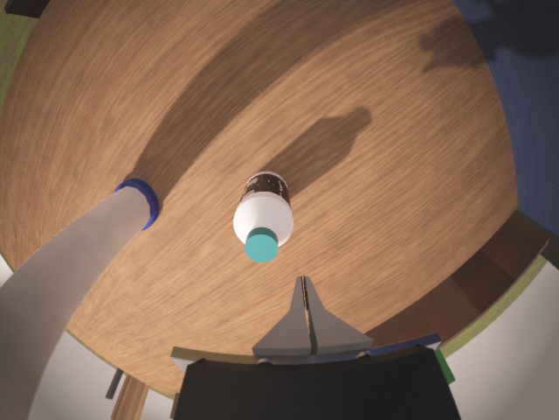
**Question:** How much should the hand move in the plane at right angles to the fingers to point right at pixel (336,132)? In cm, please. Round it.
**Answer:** right: 7, up: 6

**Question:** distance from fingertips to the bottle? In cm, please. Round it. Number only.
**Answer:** 10

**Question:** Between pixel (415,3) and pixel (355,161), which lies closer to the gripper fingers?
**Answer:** pixel (355,161)

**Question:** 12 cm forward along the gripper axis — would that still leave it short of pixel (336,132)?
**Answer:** yes

